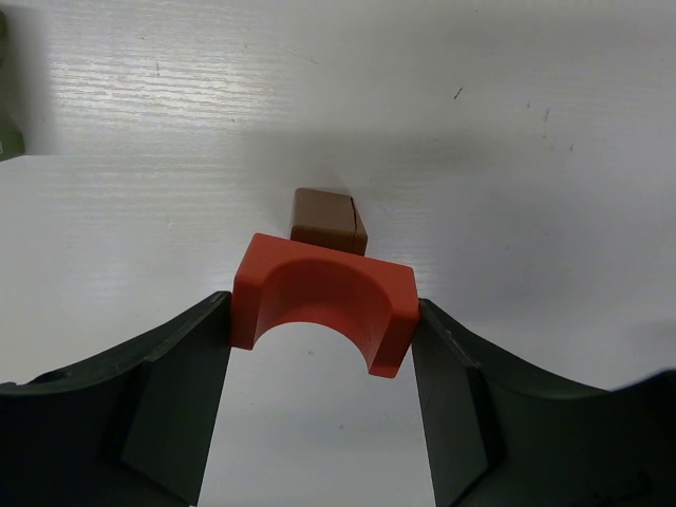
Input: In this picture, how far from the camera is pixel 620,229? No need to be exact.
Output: approximately 23 centimetres
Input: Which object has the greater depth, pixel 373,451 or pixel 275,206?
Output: pixel 373,451
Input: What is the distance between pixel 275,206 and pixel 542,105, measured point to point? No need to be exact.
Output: approximately 14 centimetres
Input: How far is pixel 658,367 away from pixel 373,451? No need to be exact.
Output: approximately 20 centimetres
